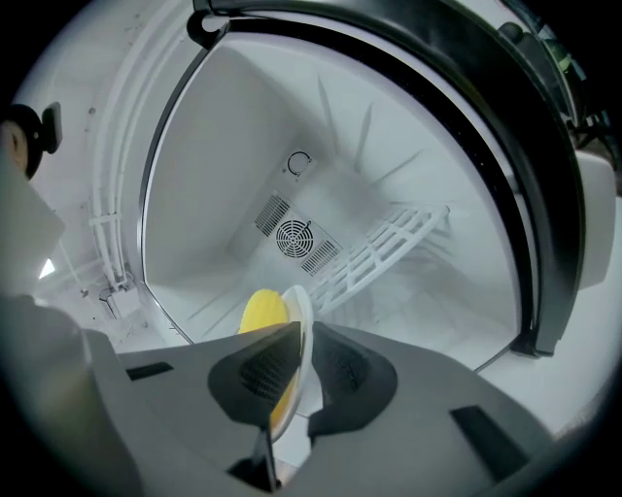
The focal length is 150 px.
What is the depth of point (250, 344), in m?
0.07
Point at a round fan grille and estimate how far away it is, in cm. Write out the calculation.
Position in the image: (294, 237)
Edge pixels: (294, 219), (294, 257)
Span in pixels = 257 - 219 = 38 px
True span ≈ 8.2 cm
Depth = focal length · true span / span in pixels = 150 · 8.2 / 38 = 32.4 cm
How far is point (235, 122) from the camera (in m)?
0.14
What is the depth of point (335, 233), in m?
0.29
